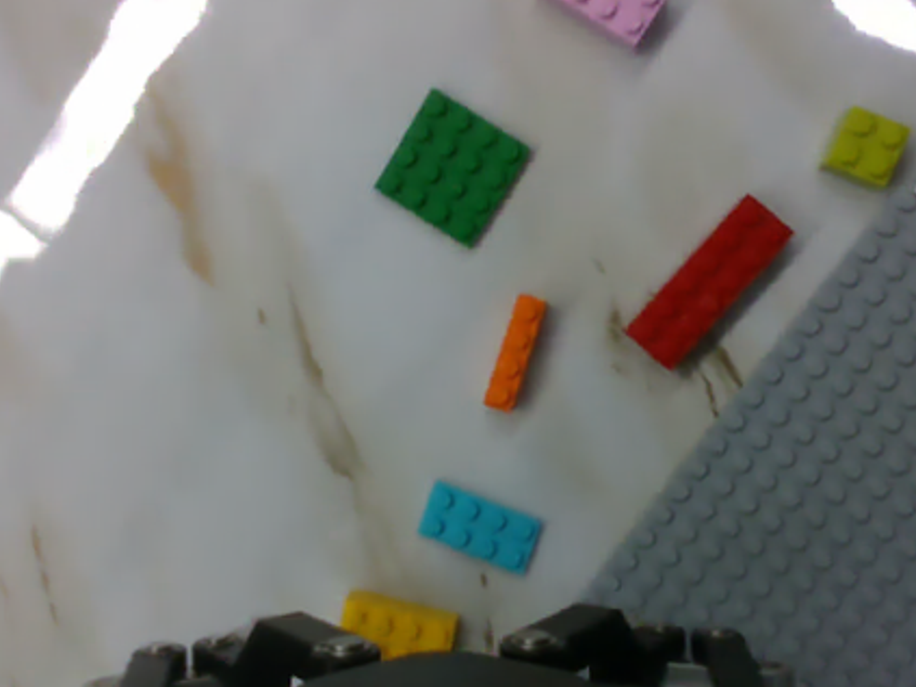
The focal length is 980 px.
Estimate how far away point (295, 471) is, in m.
0.283
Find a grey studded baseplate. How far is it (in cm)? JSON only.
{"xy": [891, 523], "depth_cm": 26.2}
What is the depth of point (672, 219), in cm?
26.6
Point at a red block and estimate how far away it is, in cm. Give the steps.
Pixel: (746, 241)
Endpoints: (647, 352), (772, 213)
Size in the image = sqrt((772 - 647)^2 + (352 - 213)^2) = 187 px
Real size ≈ 4.8 cm
Distance = focal length * real size / size in the image = 980 * 4.8 / 187 = 25.2 cm
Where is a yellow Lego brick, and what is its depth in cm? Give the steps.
Pixel: (403, 627)
Endpoints: (344, 617), (453, 644)
Size in the image = sqrt((453 - 344)^2 + (644 - 617)^2) = 112 px
Real size ≈ 3.1 cm
Distance = focal length * real size / size in the image = 980 * 3.1 / 112 = 27.1 cm
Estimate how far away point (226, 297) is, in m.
0.283
